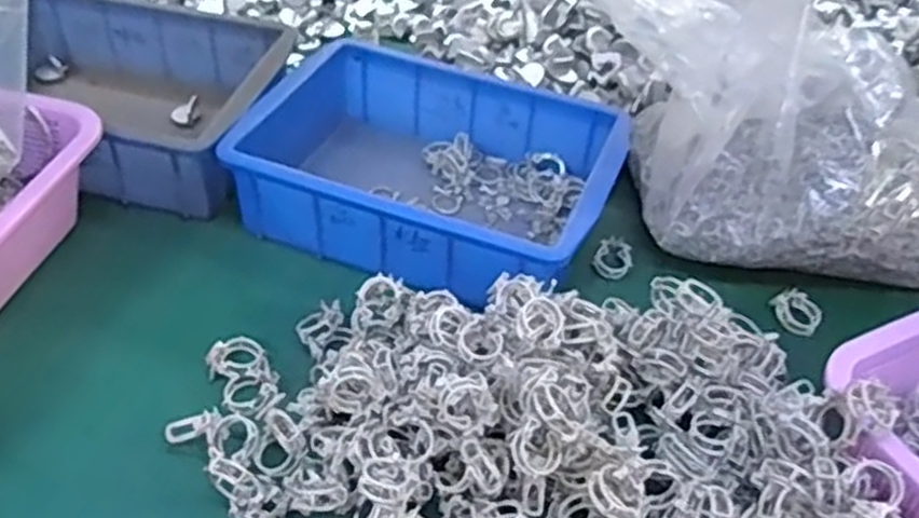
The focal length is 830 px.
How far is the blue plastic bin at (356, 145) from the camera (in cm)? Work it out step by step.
Opposite edges: (238, 120), (594, 222)
Real size ≈ 26.2 cm
Size in pixels = sqrt((594 - 238)^2 + (222 - 120)^2) = 370 px
Distance = focal length * real size / size in pixels = 830 * 26.2 / 370 = 58.8 cm
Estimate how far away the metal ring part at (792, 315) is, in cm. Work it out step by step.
Opposite edges: (776, 295), (813, 334)
Real size ≈ 3.6 cm
Size in pixels = sqrt((813 - 776)^2 + (334 - 295)^2) = 54 px
Distance = focal length * real size / size in pixels = 830 * 3.6 / 54 = 55.3 cm
